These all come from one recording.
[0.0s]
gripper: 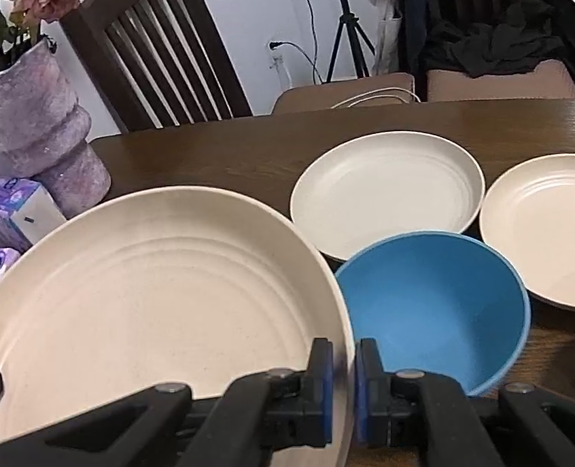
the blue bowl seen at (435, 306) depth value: 39.4 centimetres
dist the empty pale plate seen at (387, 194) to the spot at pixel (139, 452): 48.3 centimetres
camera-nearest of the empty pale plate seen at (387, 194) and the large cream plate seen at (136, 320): the large cream plate
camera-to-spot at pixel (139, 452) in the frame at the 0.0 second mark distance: 6.7 centimetres
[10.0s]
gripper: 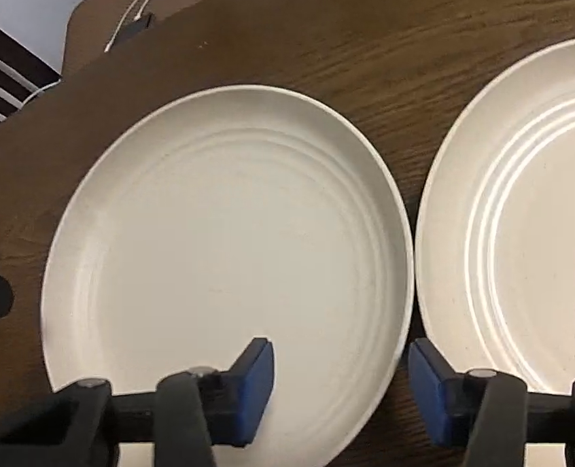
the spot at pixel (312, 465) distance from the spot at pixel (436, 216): 10.9 centimetres
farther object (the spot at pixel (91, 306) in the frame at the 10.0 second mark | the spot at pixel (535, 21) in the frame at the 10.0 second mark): the spot at pixel (91, 306) in the frame at the 10.0 second mark
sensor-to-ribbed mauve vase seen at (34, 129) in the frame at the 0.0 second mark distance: 56.7 centimetres
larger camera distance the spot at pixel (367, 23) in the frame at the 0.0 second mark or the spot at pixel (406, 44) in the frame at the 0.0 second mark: the spot at pixel (367, 23) in the frame at the 0.0 second mark
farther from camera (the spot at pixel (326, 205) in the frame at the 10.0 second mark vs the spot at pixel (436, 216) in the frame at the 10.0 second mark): the spot at pixel (326, 205) in the frame at the 10.0 second mark
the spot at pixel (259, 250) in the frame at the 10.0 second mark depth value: 23.6 centimetres
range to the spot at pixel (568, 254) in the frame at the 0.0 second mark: 40.6 centimetres
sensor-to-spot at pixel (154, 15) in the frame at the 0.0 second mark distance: 98.0 centimetres
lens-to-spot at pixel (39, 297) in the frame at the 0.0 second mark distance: 20.7 centimetres
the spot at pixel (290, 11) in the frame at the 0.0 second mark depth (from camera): 169.5 centimetres
